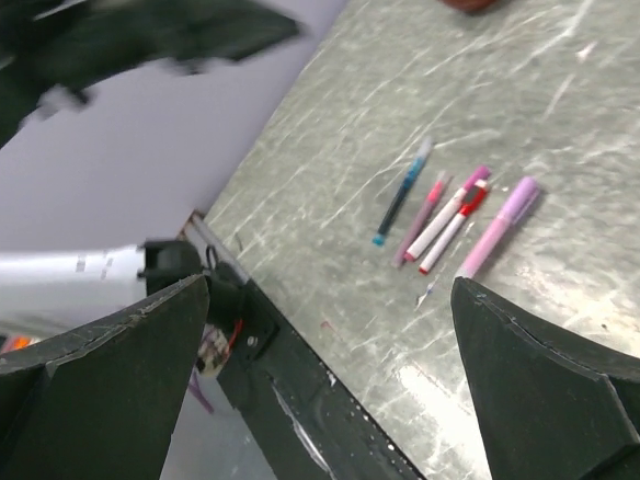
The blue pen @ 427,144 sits 0.513 m from the camera.
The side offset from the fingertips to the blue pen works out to 0.104 m to the right.
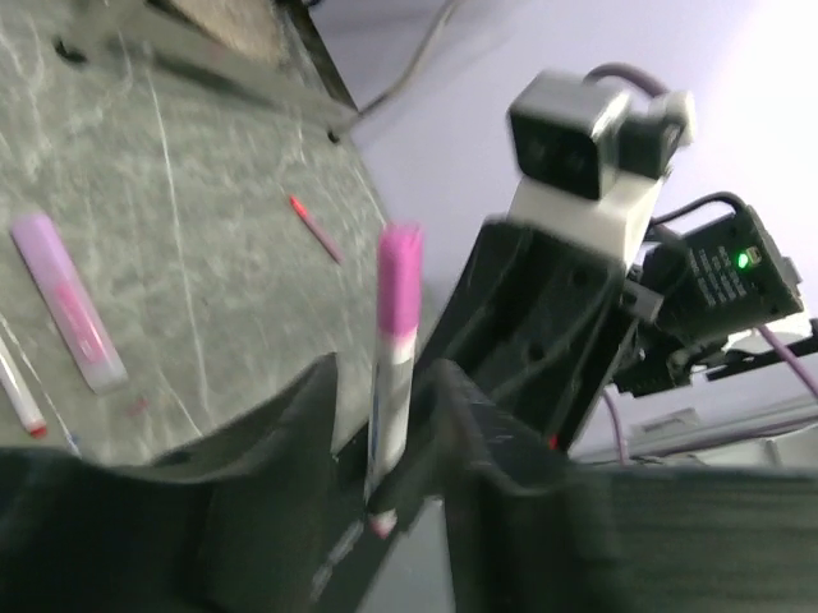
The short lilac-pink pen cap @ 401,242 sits 0.129 m from the camera.
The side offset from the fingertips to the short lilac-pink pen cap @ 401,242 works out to 0.004 m to the right.
